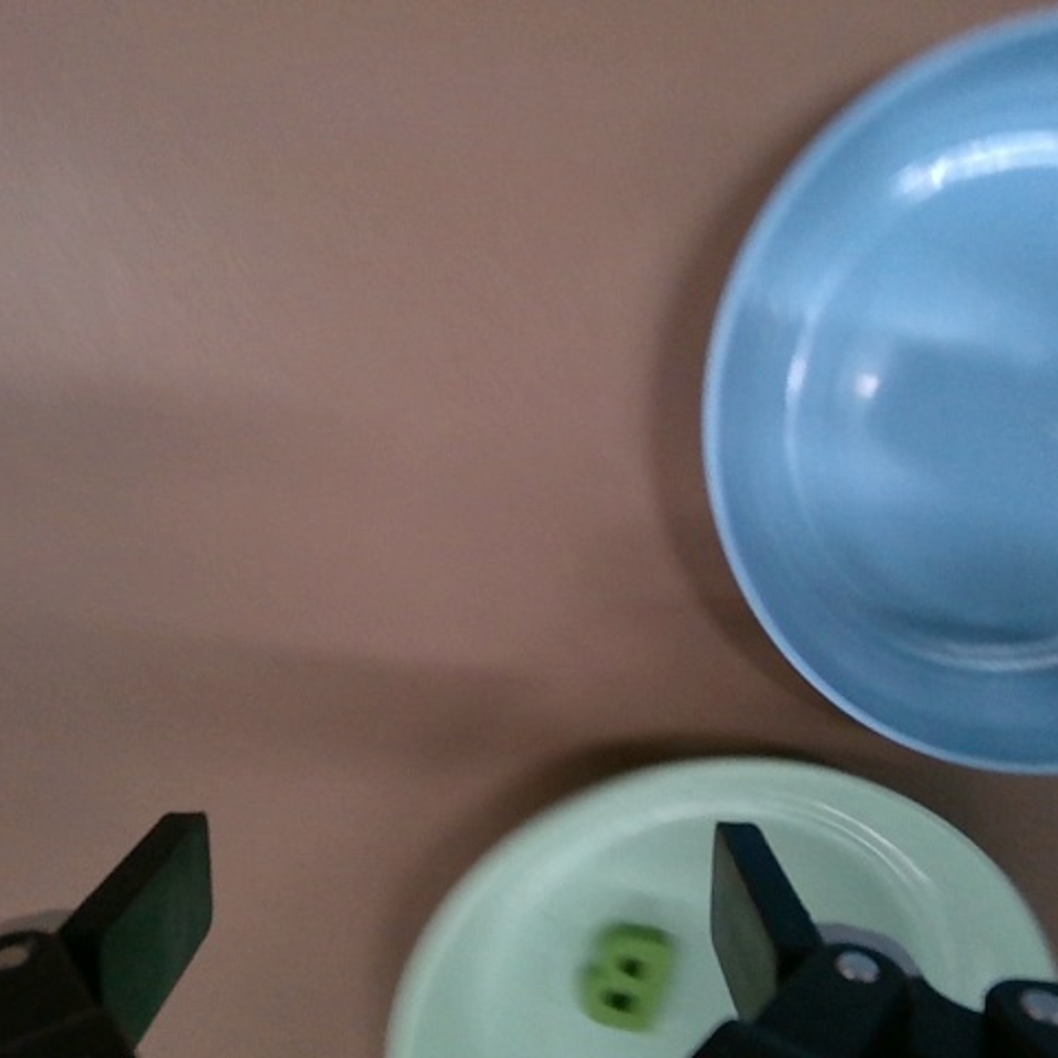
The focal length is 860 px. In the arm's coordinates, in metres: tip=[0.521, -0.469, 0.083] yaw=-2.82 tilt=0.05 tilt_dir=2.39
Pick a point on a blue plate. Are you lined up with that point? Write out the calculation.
Blue plate: at (962, 375)
Spot straight below the gripper: (474, 713)
Gap right in the picture ≈ 0.136 m
Gap up in the picture ≈ 0.096 m
Picture right, in the arm's axes = (cos(yaw), sin(yaw)) = (cos(-2.82), sin(-2.82)) = (-0.949, -0.316)
Picture up, in the arm's axes = (-sin(yaw), cos(yaw)) = (0.316, -0.949)
Move = gap right · picture right + gap up · picture up = 0.136 · (-0.949, -0.316) + 0.096 · (0.316, -0.949) = (-0.099, -0.134) m
New position = tip + move = (0.521, -0.469) + (-0.099, -0.134) = (0.422, -0.603) m
Length of the move = √((-0.099)² + (-0.134)²) = 0.167 m
Lined up (within 0.02 m)? 0.167 ≥ 0.02, so no
